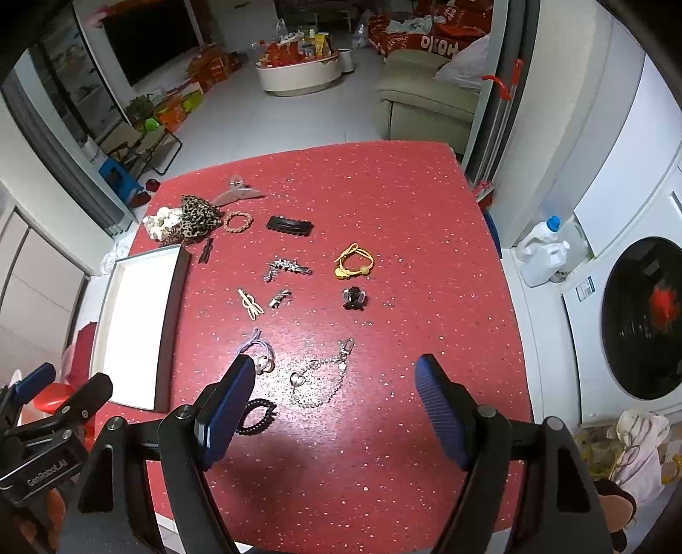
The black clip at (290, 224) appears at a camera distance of 435 millimetres.
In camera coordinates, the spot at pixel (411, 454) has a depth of 271 millimetres.
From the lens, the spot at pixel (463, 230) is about 403 millimetres away.
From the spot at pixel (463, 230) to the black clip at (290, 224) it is 299 millimetres.
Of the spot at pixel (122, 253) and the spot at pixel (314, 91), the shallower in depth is the spot at pixel (122, 253).
